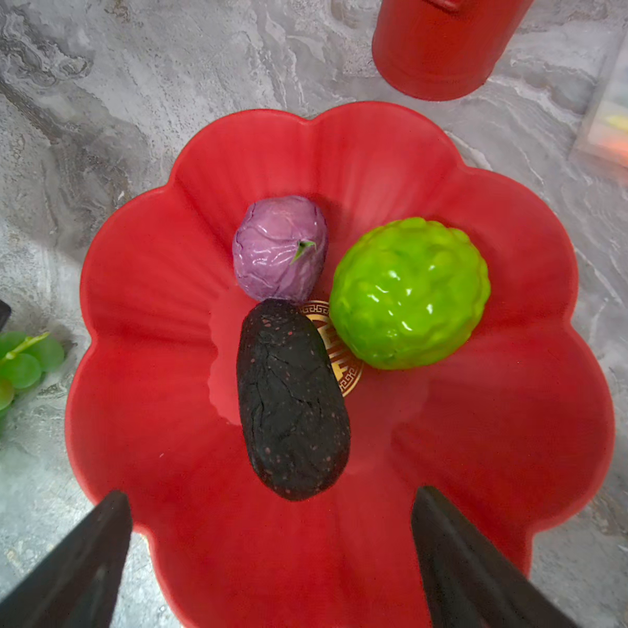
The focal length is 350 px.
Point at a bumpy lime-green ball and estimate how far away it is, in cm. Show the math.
Location: (412, 286)
Edge pixels: (362, 237), (456, 348)
Size in the image = √((456 − 362)² + (348 − 237)²) = 145 px
Actual size ≈ 6.5 cm
Depth = focal length × actual size ÷ size in the image = 350 × 6.5 ÷ 145 = 15.7 cm
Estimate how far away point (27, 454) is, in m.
0.214
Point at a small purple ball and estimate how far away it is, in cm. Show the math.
Location: (279, 240)
Edge pixels: (232, 245), (326, 251)
Size in the image = √((326 − 232)² + (251 − 245)²) = 94 px
Actual size ≈ 4.9 cm
Depth = focal length × actual size ÷ size in the image = 350 × 4.9 ÷ 94 = 18.2 cm
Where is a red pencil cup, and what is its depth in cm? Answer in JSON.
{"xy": [440, 42], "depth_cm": 21.7}
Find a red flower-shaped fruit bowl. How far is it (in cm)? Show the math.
Location: (492, 426)
Edge pixels: (80, 365), (597, 365)
Size in the image = 597 − 80 = 517 px
Actual size ≈ 23.8 cm
Depth = focal length × actual size ÷ size in the image = 350 × 23.8 ÷ 517 = 16.1 cm
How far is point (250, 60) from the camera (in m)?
0.275
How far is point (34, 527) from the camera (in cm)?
20.4
